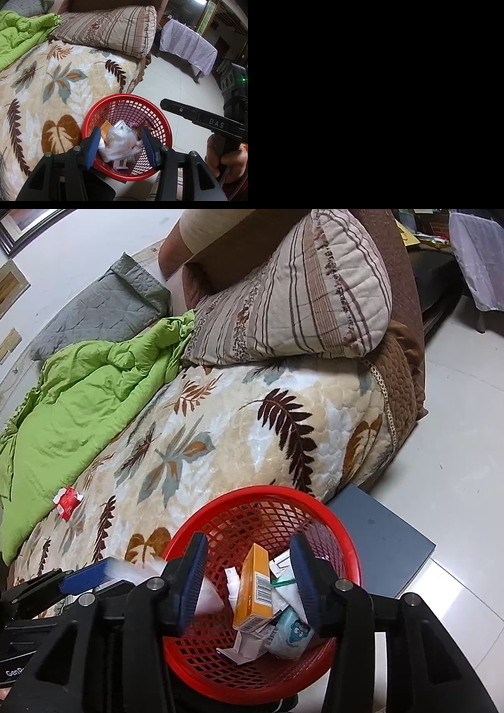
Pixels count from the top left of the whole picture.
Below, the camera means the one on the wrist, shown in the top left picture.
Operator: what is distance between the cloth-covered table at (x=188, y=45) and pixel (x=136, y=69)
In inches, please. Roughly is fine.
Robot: 57 in
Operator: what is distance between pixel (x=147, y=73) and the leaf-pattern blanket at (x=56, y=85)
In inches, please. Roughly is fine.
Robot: 43 in
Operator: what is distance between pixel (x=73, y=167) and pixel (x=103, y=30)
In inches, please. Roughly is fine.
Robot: 19 in
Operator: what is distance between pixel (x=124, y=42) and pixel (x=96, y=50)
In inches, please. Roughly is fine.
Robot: 5 in
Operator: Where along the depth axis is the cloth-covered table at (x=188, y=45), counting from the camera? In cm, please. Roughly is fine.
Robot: 121 cm
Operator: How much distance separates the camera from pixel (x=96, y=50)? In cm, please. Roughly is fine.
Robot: 40 cm
